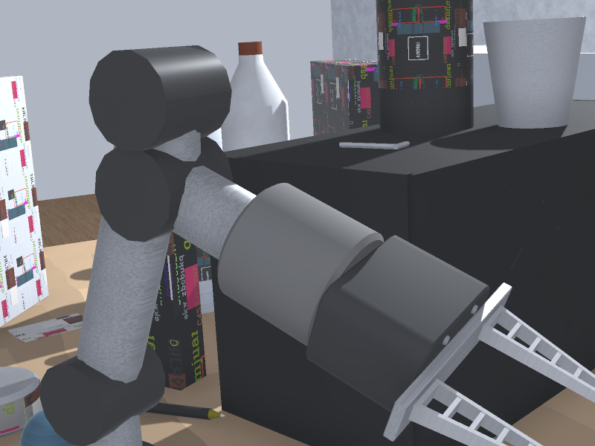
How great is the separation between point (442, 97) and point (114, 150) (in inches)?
14.27

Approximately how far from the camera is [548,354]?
0.463 m

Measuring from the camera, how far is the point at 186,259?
0.789 metres

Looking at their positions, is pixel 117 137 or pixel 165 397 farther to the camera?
pixel 165 397

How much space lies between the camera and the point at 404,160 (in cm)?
62.3

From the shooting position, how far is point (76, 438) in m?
0.563

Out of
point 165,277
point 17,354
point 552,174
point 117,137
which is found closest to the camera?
point 117,137

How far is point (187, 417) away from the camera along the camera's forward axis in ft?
2.423

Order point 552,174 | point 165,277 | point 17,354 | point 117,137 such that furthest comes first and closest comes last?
point 17,354 > point 165,277 > point 552,174 > point 117,137

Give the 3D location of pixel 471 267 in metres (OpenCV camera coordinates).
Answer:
(0.126, 0.032, 0.623)

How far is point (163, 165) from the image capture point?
0.485m

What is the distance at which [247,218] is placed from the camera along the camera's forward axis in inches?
18.10

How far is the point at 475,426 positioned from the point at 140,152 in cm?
23.6

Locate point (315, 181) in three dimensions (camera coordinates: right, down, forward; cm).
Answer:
(1.3, -3.0, 61.8)

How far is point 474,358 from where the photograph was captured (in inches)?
25.22

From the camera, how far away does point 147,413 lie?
75.2cm

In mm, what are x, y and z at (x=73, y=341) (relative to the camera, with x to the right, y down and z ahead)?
(-248, 131, 944)

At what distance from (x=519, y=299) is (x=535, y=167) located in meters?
0.105

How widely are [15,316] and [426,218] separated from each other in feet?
2.101

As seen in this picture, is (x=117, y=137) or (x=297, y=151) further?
(x=297, y=151)

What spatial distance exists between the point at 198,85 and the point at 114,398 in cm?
21.3

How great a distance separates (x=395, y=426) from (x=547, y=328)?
1.184 ft

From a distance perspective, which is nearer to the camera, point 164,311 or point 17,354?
point 164,311
